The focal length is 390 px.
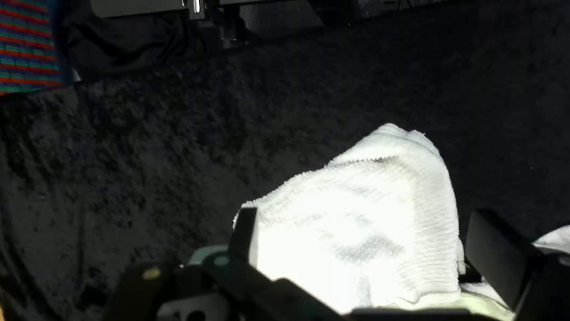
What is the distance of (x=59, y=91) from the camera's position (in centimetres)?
49.1

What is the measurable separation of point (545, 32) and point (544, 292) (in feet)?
1.092

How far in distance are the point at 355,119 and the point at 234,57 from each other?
14.7cm

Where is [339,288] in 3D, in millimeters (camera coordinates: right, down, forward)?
(47, 110, 337)

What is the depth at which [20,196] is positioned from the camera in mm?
530

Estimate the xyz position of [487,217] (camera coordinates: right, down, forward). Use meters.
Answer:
(0.075, 0.021, 0.144)

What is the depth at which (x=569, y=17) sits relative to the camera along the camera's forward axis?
0.336 m

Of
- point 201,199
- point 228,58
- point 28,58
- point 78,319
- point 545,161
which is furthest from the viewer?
point 28,58

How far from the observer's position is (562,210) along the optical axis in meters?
0.359

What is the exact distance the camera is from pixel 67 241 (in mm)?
521

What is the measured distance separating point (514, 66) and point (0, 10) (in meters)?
1.355

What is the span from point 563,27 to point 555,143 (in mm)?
100

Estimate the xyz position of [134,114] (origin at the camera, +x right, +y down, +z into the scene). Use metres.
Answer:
(-0.178, -0.054, 0.470)

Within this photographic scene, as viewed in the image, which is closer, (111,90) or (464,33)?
(464,33)

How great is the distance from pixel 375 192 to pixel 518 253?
0.244 m

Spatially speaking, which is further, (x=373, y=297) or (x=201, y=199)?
(x=201, y=199)

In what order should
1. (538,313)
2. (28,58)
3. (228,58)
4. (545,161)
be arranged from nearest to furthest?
(538,313)
(545,161)
(228,58)
(28,58)

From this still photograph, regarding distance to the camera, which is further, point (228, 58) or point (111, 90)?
point (111, 90)

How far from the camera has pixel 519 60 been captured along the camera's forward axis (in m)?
0.351

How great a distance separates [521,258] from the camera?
0.124 m

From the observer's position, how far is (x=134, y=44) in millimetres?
1375

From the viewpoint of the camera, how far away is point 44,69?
4.321 ft

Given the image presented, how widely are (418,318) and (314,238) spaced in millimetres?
249
